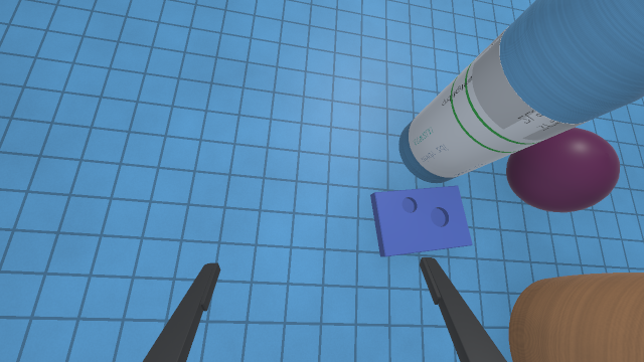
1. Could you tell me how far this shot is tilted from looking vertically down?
18°
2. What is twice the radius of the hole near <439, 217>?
1.3 cm
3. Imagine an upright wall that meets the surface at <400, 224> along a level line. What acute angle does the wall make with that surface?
90°
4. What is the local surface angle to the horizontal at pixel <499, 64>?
89°
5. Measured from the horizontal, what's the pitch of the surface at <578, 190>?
51°
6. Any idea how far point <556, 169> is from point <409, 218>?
8.8 cm
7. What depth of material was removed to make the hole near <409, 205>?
0.4 cm
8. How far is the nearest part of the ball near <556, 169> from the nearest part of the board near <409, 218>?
3.5 cm
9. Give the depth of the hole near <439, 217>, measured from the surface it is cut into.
0.4 cm
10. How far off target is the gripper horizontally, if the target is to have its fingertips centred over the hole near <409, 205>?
7.1 cm
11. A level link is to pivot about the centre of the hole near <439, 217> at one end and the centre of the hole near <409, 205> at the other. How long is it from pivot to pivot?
2.2 cm
